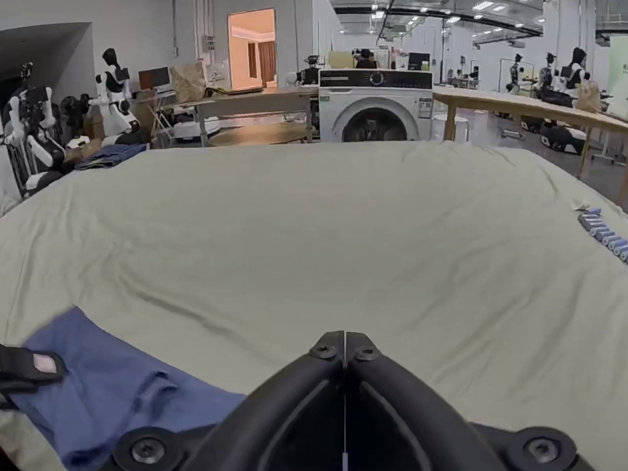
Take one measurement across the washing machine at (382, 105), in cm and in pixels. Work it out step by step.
Real span ≈ 58.2 cm
Edges: (318, 105), (432, 105)
Span in the image = 432 - 318 = 114 px
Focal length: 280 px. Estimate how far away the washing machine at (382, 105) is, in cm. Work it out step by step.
Depth = focal length * real span / span in the image = 280 * 58.2 / 114 = 142.9 cm
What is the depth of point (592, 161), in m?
2.884
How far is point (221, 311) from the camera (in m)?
0.313
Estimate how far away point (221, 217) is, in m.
0.522
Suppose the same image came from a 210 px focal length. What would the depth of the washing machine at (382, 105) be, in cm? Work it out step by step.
Depth = focal length * real span / span in the image = 210 * 58.2 / 114 = 107.2 cm
